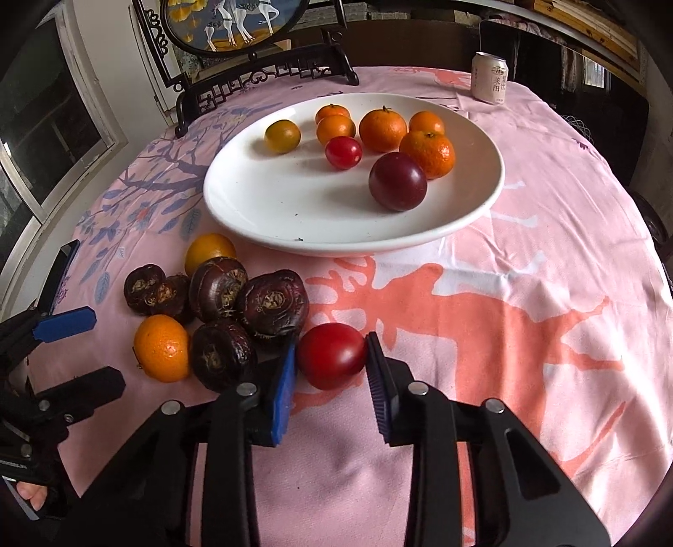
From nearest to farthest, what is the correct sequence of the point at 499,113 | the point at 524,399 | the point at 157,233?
the point at 524,399 → the point at 157,233 → the point at 499,113

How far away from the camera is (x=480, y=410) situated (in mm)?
66

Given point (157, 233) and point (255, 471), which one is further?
point (157, 233)

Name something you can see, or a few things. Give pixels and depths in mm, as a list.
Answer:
- yellow-orange fruit [209,250]: 150 mm
- drink can [490,78]: 266 mm
- dark carved frame stand [261,76]: 420 mm
- dark plum [398,181]: 152 mm
- white plate [261,211]: 195 mm
- small red tomato [343,152]: 195 mm

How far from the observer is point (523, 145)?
0.701 feet

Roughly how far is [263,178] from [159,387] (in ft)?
0.642

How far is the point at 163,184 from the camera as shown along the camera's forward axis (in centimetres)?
29.1

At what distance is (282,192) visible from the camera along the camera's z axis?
0.206 meters

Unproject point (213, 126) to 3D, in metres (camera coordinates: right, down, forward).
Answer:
(-0.222, -0.275, 0.383)

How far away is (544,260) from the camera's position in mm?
137

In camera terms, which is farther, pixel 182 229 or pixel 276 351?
pixel 182 229

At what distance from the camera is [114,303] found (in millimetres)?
180

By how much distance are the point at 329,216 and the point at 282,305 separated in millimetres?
79

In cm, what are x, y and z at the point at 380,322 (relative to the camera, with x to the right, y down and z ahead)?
(2.6, 2.6, 13.9)

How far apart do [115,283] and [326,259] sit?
22.0cm

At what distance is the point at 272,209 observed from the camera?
195mm

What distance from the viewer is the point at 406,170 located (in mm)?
149

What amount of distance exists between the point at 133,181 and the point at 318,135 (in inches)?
14.71
